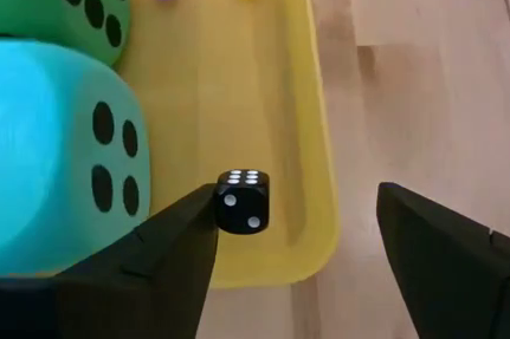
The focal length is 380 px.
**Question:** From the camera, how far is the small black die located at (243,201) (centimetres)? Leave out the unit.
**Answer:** 9.5

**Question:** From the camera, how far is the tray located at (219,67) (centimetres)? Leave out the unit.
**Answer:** 21.0

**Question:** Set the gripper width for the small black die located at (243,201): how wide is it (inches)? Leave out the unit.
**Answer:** 0.5

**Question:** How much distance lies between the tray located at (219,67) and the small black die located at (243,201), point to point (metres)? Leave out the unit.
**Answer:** 0.127

